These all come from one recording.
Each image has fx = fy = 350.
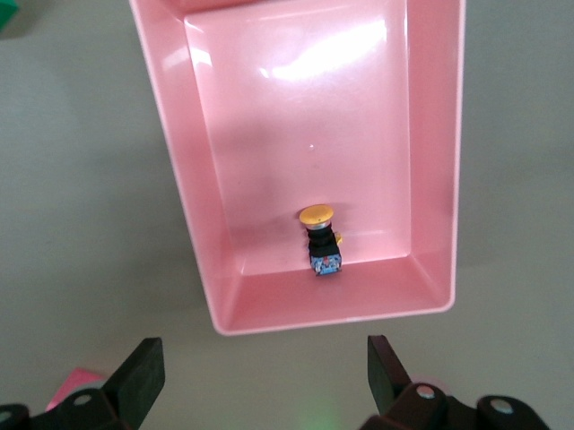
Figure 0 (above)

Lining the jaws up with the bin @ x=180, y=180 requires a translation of 8 cm left and 7 cm up.
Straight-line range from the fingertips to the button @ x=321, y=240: 24 cm.
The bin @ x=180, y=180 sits 30 cm from the camera.
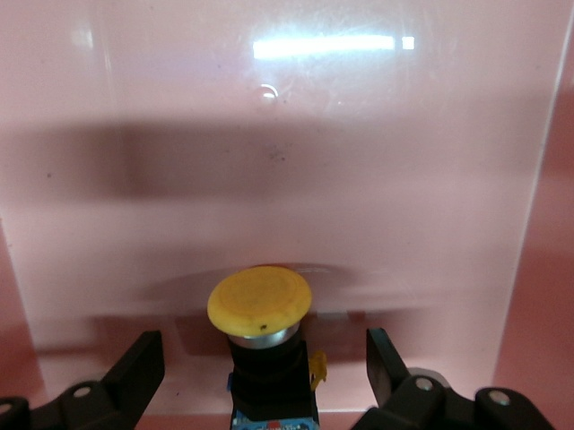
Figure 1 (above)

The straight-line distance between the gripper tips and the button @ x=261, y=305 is 4 cm.
